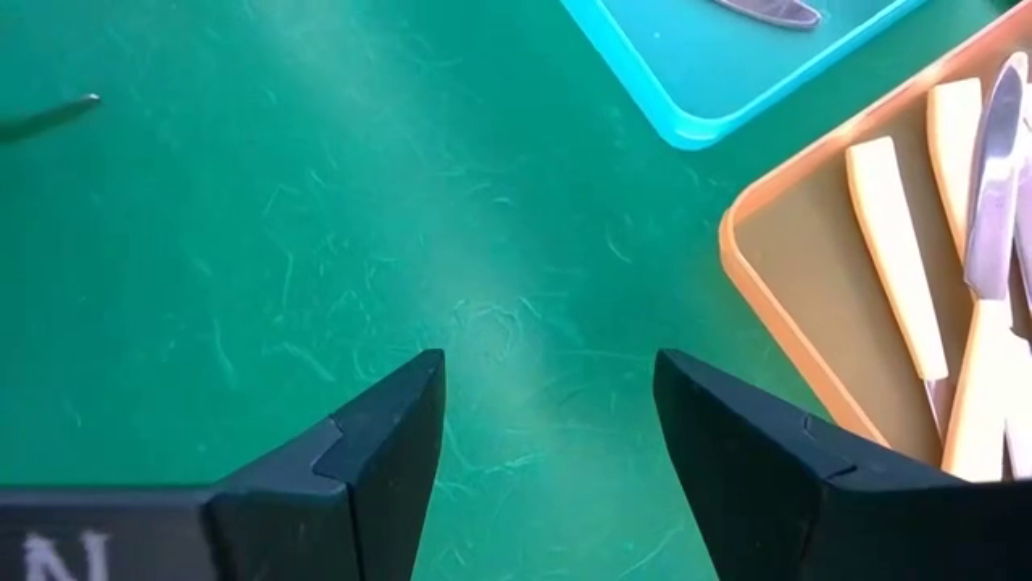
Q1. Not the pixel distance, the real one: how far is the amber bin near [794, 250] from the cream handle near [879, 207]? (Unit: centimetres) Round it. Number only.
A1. 4

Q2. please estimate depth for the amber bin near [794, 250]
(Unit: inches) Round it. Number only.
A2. 10

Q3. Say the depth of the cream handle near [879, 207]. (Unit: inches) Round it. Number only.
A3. 9

